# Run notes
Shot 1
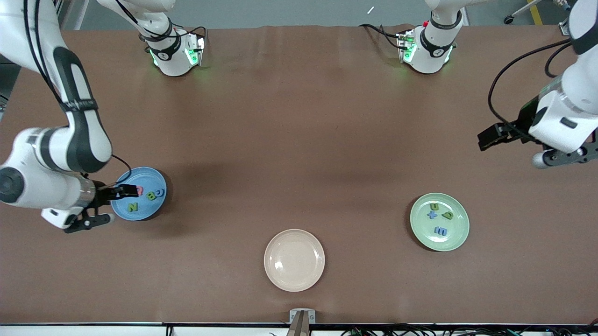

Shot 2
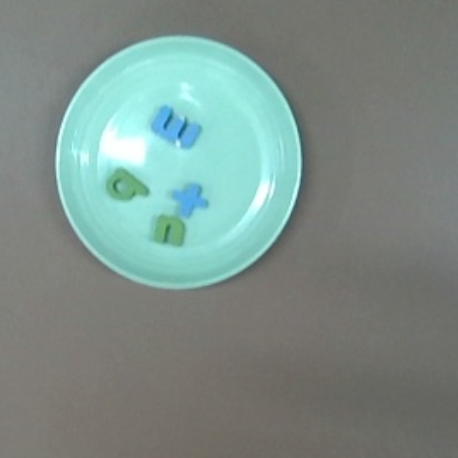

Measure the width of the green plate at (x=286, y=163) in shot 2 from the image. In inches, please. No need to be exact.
Looks like 8 in.

